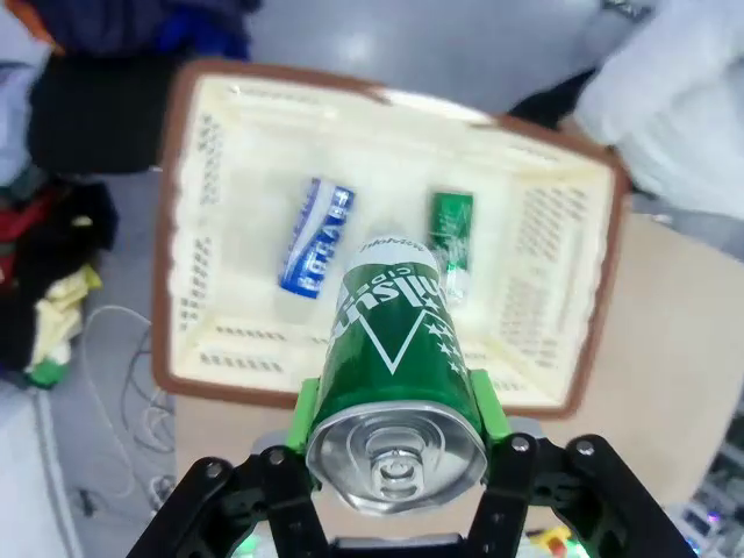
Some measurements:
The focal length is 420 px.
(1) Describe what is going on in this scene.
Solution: A gripper with green fingertips is holding a drink can above a cream-colored basket with a brown rim. Two more cans lie inside the basket. Around it are a gray floor, a piece of brown board, some cables and piles of what look like clothes or fabric.
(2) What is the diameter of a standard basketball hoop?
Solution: 18 inches (about 46 cm)
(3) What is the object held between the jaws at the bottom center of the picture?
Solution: A green drink can
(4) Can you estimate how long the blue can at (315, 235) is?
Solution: 12.5 cm
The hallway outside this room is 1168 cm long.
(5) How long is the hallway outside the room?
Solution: 1168 cm
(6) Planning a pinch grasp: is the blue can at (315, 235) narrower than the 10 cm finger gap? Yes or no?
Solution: yes
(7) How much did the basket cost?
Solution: I can't tell its price from the photo.
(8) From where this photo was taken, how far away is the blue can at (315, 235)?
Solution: 44.4 cm
